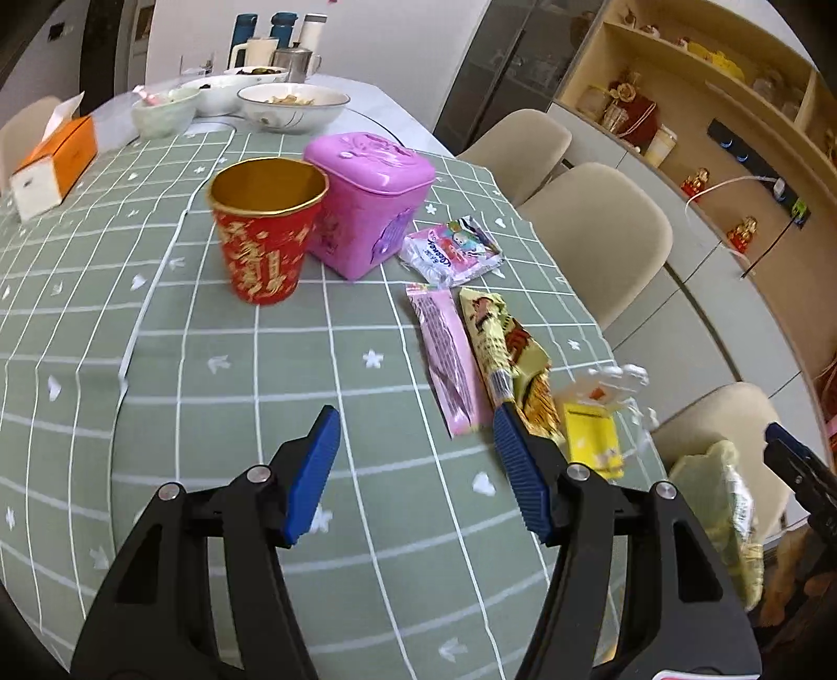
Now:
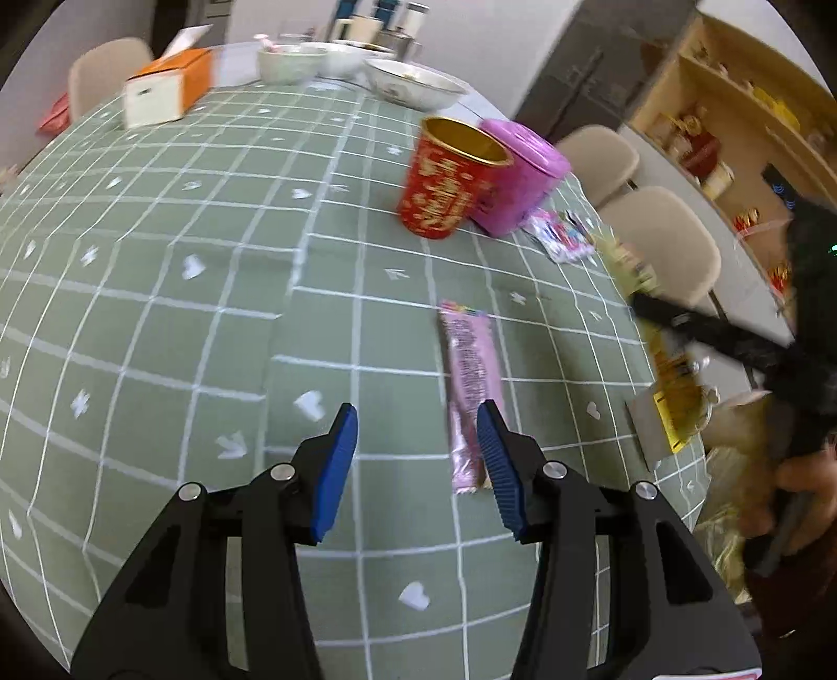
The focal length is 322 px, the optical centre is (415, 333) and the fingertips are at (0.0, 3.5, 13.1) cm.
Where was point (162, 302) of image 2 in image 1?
[39, 426]
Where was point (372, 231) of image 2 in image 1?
[201, 312]
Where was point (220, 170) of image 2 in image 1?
[80, 266]
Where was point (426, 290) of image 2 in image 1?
[252, 376]
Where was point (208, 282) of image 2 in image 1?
[64, 404]
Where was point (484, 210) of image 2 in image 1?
[330, 252]
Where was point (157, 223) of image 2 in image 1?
[30, 340]
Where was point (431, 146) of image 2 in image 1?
[216, 211]
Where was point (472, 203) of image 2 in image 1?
[288, 257]
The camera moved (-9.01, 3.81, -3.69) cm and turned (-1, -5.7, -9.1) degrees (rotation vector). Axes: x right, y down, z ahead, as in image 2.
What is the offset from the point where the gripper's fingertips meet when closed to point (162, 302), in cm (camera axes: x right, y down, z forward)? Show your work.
Same point in image 1: (39, 426)
Lens distortion: too large to triangulate
Depth by eye: about 14.4 cm
Right of the camera: about -14.7 cm
Down from the camera: about -1.8 cm
From the fingertips = (right, down, depth) - fingertips = (-14.7, -1.8, 14.4) - (0.0, 3.5, 13.1) = (-14.7, -5.3, 1.3) cm
Between the fingers? no
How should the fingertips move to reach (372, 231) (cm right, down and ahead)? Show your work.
Same point in image 1: (201, 312)
Lens distortion: too large to triangulate
Depth by eye: about 22.9 cm
Right of the camera: about -3.2 cm
Down from the camera: about -7.6 cm
From the fingertips = (right, down, depth) - fingertips = (-3.2, -7.6, 22.9) - (0.0, 3.5, 13.1) = (-3.2, -11.1, 9.8) cm
Between the fingers? no
